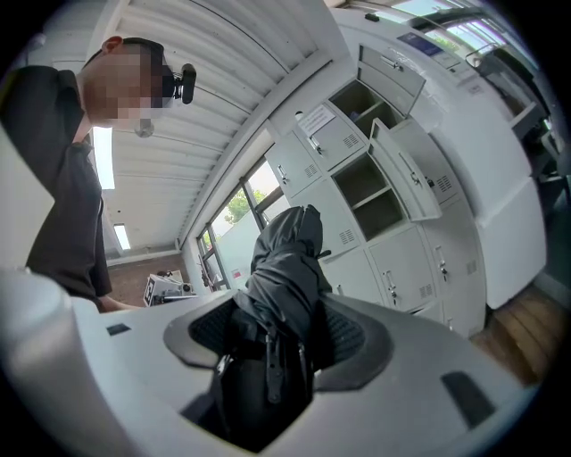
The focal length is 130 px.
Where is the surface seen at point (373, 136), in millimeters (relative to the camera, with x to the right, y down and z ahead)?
(390, -396, 458)

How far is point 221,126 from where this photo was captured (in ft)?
4.858

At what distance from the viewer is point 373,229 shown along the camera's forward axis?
959mm

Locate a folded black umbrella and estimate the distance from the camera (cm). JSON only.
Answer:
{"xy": [285, 278], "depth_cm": 9.4}

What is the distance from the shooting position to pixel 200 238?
3562mm

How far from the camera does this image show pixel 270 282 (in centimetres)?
9.4

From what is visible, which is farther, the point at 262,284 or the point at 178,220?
the point at 178,220

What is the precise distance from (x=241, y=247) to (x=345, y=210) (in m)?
2.196

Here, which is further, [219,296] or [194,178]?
[194,178]

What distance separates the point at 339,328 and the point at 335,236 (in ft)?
2.382

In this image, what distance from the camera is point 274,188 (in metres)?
1.929

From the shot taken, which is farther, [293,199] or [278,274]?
[293,199]

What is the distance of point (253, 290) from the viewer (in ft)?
0.310

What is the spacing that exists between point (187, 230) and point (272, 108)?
3.442 meters

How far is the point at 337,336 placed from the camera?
0.232ft

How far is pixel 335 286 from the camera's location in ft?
2.503

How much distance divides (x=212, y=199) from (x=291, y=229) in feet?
9.017

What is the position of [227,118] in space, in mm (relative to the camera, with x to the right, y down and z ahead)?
(-747, -1432, 1415)
